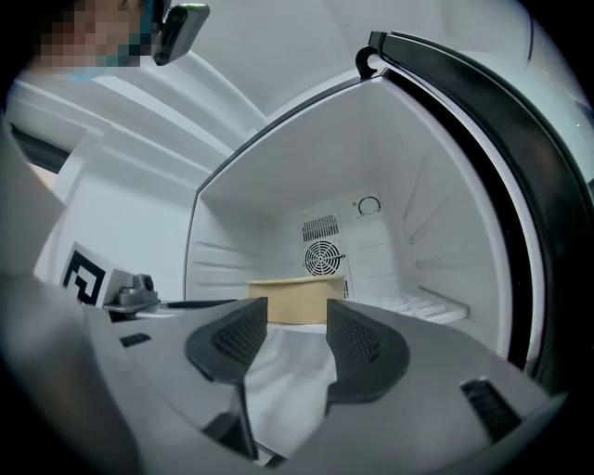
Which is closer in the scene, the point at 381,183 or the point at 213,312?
the point at 213,312

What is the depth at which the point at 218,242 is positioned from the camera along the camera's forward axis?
0.288 meters

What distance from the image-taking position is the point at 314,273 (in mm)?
308

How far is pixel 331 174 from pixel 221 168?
20.8cm

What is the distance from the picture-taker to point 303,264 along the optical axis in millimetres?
329

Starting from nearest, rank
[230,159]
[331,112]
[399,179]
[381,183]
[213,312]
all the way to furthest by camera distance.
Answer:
[213,312], [331,112], [399,179], [230,159], [381,183]

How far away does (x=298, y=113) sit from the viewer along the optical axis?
0.146 metres

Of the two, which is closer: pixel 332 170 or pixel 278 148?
pixel 278 148

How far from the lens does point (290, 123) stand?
0.510 ft

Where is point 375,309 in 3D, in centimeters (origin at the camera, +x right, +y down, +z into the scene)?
(5.3, 5.1, 8.2)

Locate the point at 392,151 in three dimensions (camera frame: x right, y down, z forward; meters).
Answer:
(0.128, -0.113, 0.153)

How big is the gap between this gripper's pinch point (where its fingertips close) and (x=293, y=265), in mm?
237

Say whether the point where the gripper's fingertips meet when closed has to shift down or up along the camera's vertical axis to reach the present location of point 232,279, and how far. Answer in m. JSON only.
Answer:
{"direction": "down", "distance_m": 0.050}

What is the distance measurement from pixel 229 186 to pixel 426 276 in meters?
0.362

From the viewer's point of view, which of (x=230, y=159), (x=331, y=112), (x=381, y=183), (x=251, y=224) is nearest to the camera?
(x=331, y=112)

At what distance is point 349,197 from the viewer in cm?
30.3

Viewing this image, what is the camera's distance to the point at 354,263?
270 millimetres

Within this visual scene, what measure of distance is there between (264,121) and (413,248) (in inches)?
36.27

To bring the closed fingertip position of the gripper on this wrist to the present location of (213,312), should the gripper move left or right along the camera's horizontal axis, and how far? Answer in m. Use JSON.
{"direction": "left", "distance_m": 0.045}

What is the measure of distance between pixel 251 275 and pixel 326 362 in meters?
0.273

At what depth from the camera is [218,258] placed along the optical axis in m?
0.280

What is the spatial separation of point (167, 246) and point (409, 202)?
36.88 inches

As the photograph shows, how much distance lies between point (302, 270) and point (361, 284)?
13.7 centimetres

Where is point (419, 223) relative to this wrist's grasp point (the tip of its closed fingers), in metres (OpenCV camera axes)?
(0.161, -0.067, 0.039)

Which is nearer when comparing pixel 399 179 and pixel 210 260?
pixel 399 179

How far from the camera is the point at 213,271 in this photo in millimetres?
263

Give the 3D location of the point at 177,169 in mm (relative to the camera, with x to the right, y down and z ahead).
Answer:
(-765, -416, 684)
